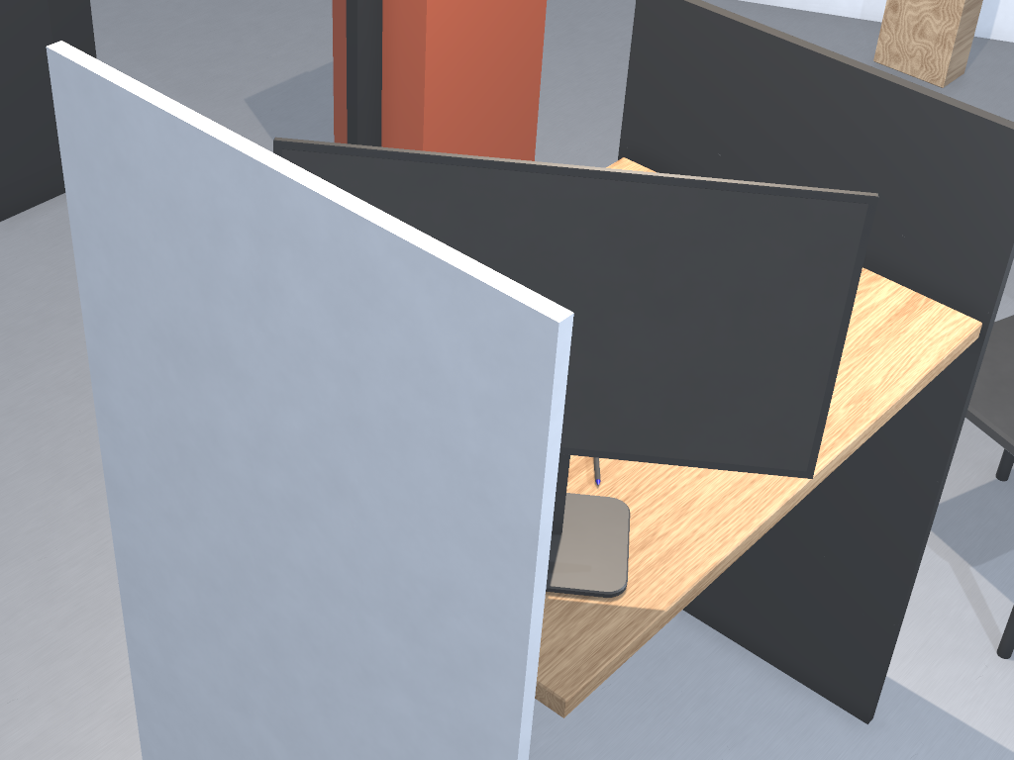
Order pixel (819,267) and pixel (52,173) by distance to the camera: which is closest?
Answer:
pixel (819,267)
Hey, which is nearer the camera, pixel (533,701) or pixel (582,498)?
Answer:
pixel (533,701)
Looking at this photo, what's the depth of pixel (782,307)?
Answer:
5.5 feet
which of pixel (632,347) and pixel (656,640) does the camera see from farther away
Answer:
pixel (656,640)
